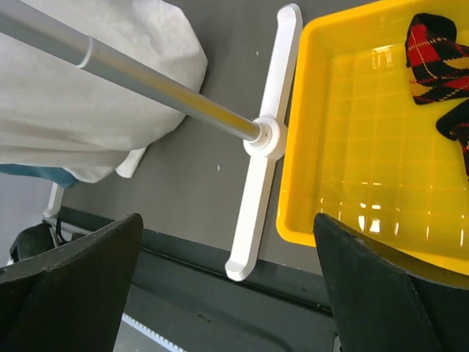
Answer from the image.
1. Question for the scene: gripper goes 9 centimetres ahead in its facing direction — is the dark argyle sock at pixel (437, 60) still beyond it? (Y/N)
Y
